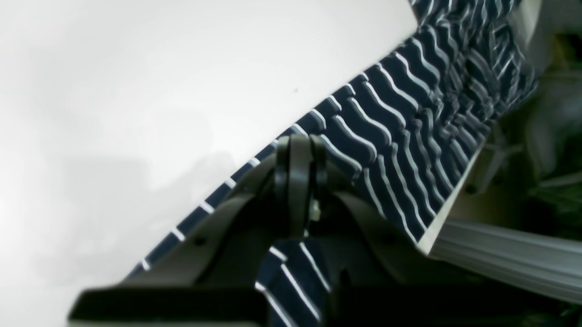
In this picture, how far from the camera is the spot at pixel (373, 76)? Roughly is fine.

30 centimetres or so.

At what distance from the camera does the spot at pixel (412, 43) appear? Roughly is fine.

Roughly 33 centimetres.

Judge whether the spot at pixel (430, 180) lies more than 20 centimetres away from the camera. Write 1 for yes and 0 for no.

1

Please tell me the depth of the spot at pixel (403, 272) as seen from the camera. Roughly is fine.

The camera is 6 centimetres from the spot at pixel (403, 272).

